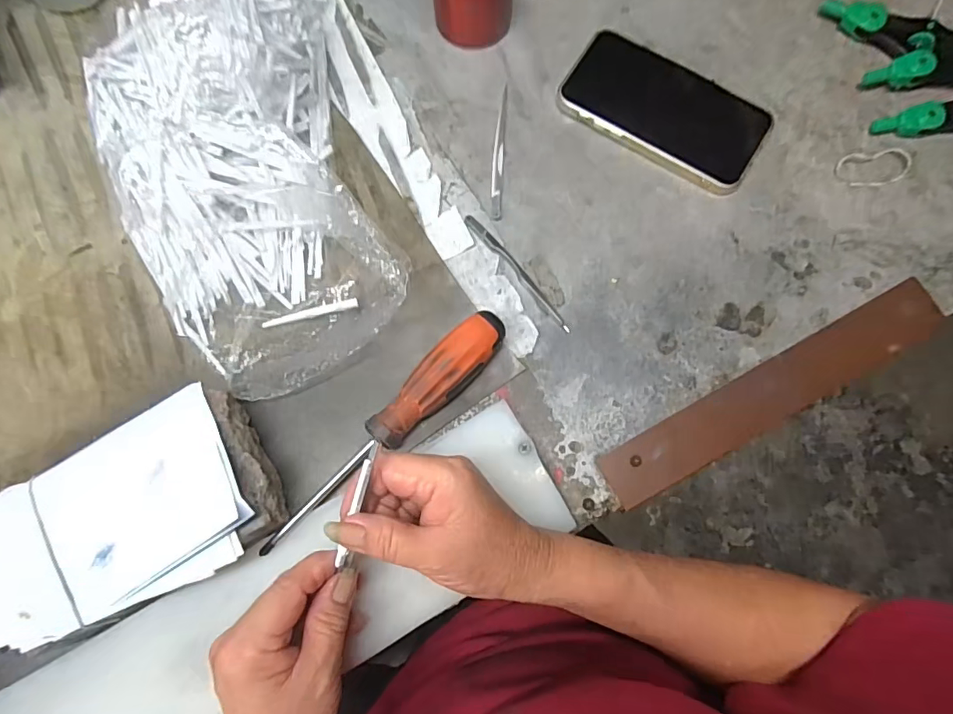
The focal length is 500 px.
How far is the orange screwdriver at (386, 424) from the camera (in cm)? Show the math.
Opposite edges: (499, 318), (262, 555)
Real size across the line of sight ~ 21.4 cm
Size in pixels = sqrt((499 - 262)**2 + (555 - 318)**2) = 335 px
Distance = focal length * real size / size in pixels = 500 * 21.4 / 335 = 31.9 cm
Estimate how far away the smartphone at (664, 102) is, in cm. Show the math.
Opposite edges: (576, 62), (753, 159)
Real size across the line of sight ~ 14.9 cm
Size in pixels = sqrt((753 - 576)**2 + (159 - 62)**2) = 202 px
Distance = focal length * real size / size in pixels = 500 * 14.9 / 202 = 36.9 cm
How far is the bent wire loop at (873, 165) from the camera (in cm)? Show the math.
Opposite edges: (834, 174), (912, 162)
Real size across the line of sight ~ 5.7 cm
Size in pixels = sqrt((912 - 834)**2 + (174 - 162)**2) = 79 px
Distance = focal length * real size / size in pixels = 500 * 5.7 / 79 = 36.1 cm
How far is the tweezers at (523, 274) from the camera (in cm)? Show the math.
Opposite edges: (465, 216), (569, 327)
Real size across the line of sight ~ 10.7 cm
Size in pixels = sqrt((569 - 465)**2 + (327 - 216)**2) = 152 px
Distance = focal length * real size / size in pixels = 500 * 10.7 / 152 = 35.2 cm
